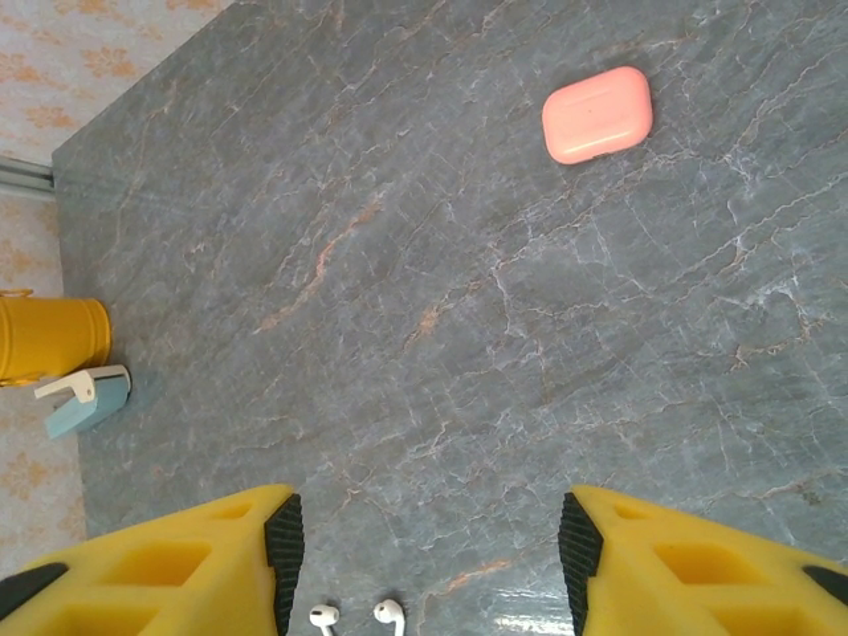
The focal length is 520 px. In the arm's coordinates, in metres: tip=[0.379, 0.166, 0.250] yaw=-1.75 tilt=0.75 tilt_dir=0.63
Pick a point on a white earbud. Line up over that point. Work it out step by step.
White earbud: at (387, 612)
Spot straight below the gripper: (664, 389)
Error right in the picture ~ -0.185 m
Error up in the picture ~ -0.169 m
Picture right, in the arm's axes = (cos(yaw), sin(yaw)) = (cos(-1.75), sin(-1.75)) = (-0.178, -0.984)
Picture up, in the arm's axes = (-sin(yaw), cos(yaw)) = (0.984, -0.178)
Move = error right * picture right + error up * picture up = -0.185 * (-0.178, -0.984) + (-0.169) * (0.984, -0.178) = (-0.133, 0.212) m
New position = tip + move = (0.379, 0.166) + (-0.133, 0.212) = (0.246, 0.378) m
Distance to move = sqrt((-0.133)**2 + 0.212**2) = 0.250 m
Lined up already (within 0.02 m)? 0.250 >= 0.02, so no
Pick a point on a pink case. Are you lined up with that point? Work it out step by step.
Pink case: at (599, 115)
Spot straight below the gripper: (664, 389)
Error right in the picture ~ -0.027 m
Error up in the picture ~ 0.153 m
Picture right, in the arm's axes = (cos(yaw), sin(yaw)) = (cos(-1.75), sin(-1.75)) = (-0.178, -0.984)
Picture up, in the arm's axes = (-sin(yaw), cos(yaw)) = (0.984, -0.178)
Move = error right * picture right + error up * picture up = -0.027 * (-0.178, -0.984) + 0.153 * (0.984, -0.178) = (0.155, -0.001) m
New position = tip + move = (0.379, 0.166) + (0.155, -0.001) = (0.534, 0.165) m
Distance to move = sqrt(0.155**2 + (-0.001)**2) = 0.155 m
Lined up (within 0.02 m)? 0.155 >= 0.02, so no
